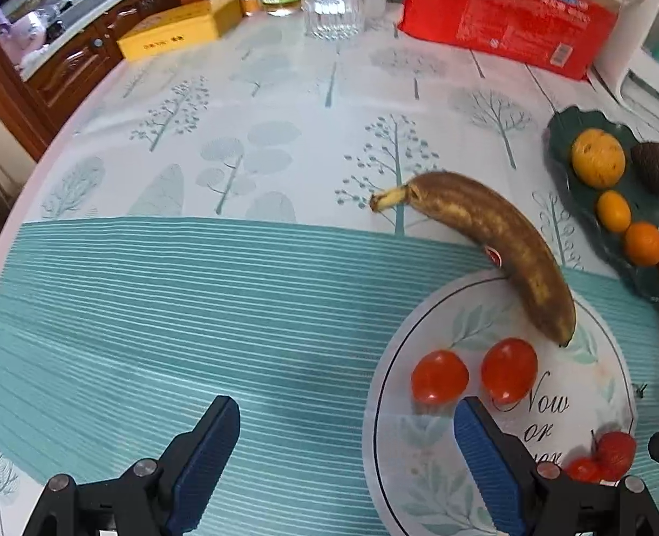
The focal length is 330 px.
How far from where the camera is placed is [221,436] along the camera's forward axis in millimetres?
90

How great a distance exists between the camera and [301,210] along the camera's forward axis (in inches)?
8.94

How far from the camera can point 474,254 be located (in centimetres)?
20.7

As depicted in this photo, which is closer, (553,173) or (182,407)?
(182,407)

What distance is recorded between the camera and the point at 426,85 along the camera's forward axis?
29.7 centimetres

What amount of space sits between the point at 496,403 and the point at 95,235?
32.6cm

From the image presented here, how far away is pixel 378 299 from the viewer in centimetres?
19.6

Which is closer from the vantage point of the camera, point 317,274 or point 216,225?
point 317,274

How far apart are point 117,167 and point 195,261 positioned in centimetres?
16.3

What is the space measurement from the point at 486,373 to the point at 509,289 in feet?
0.221

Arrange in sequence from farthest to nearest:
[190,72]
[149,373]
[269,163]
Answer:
1. [190,72]
2. [269,163]
3. [149,373]

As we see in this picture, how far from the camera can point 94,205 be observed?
25.0cm

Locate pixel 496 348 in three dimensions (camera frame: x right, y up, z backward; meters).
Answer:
(0.091, -0.042, -0.160)

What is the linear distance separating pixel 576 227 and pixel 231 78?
0.371m

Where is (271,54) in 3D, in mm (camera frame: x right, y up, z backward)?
(-72, 262, -340)

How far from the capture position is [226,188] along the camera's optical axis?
0.241 metres

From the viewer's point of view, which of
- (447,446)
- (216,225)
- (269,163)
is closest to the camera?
(447,446)

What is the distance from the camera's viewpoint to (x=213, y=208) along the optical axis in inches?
9.18

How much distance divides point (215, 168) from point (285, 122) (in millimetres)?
74

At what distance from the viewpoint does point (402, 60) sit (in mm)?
324

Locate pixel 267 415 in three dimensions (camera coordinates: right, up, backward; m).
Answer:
(-0.035, -0.081, -0.168)

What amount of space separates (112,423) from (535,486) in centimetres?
22.9
